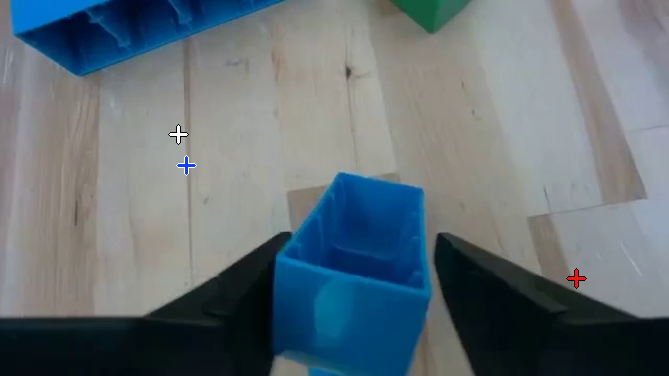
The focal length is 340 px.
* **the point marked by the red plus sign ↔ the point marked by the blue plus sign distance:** 16 cm
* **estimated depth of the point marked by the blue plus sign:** 15 cm
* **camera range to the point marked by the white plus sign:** 16 cm
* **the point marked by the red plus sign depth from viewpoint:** 12 cm
